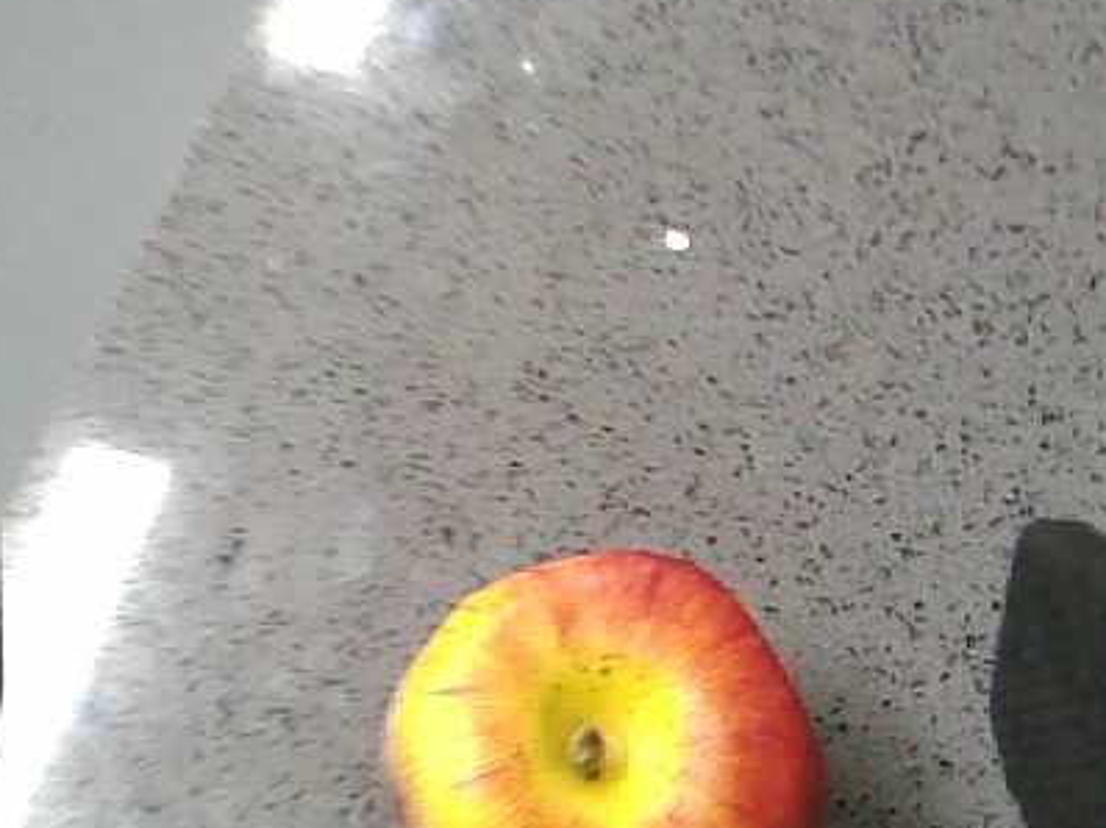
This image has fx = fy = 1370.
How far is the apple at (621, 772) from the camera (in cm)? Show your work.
Actual size: about 6.5 cm
Endpoints: (406, 826), (810, 725)
Apparent size = sqrt((810 - 406)^2 + (826 - 725)^2) = 416 px
Depth = focal length * actual size / apparent size = 1370 * 6.5 / 416 = 21.4 cm
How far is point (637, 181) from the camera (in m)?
0.352
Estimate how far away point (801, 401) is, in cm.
31.5
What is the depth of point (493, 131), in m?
0.363
